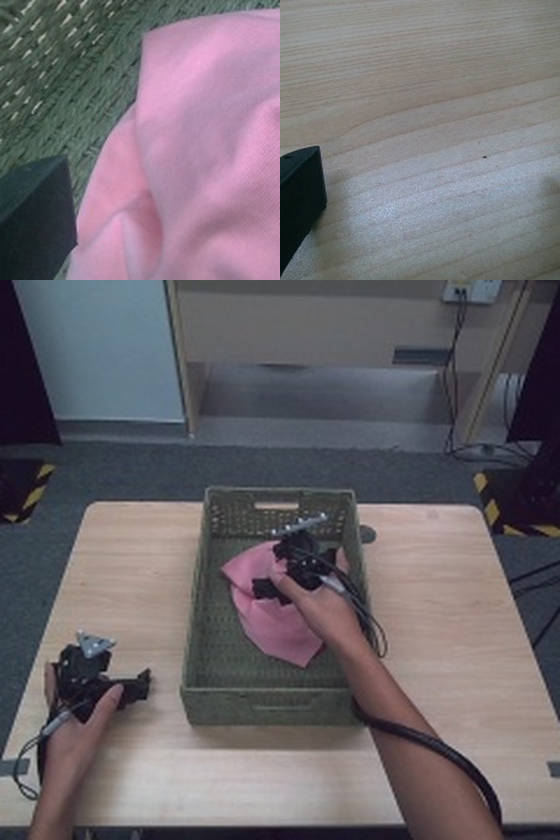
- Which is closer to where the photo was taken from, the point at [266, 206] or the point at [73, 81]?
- The point at [266, 206], by the look of it.
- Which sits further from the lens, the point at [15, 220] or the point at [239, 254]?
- I'd go with the point at [239, 254].
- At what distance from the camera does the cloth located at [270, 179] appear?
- Close to 10.4 cm.
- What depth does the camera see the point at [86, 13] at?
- Looks like 20.9 cm.
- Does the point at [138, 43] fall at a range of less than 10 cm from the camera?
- no
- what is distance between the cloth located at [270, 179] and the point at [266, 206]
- I get 0.8 cm.
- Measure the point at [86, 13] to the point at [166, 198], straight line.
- My estimate is 12.6 cm.
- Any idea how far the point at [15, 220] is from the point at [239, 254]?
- roughly 6.0 cm
